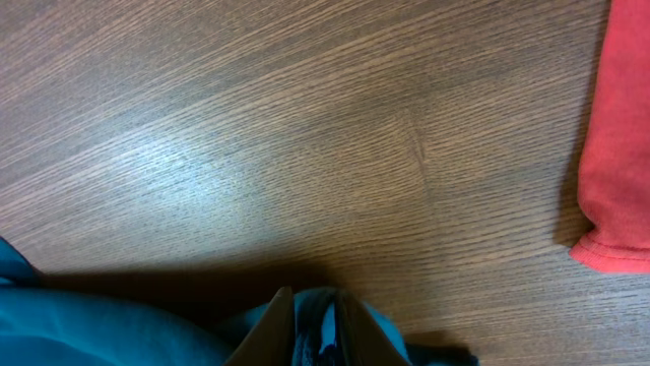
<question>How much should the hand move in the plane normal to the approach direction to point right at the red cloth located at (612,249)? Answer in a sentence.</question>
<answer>It's 14.4cm right and 2.7cm down in the gripper's frame.</answer>
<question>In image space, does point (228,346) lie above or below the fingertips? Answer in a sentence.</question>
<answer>Point (228,346) appears below the fingertips in the picture.</answer>
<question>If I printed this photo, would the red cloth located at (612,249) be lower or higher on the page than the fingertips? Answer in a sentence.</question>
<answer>The red cloth located at (612,249) is higher in the photo.</answer>
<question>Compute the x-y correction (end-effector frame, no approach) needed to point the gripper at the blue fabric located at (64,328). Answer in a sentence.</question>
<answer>Shift 19.0cm left and 12.7cm down.</answer>
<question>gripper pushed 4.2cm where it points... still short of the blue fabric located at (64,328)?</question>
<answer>yes</answer>
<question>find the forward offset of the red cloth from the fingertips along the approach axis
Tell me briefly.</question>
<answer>6.3cm in the pointing direction.</answer>
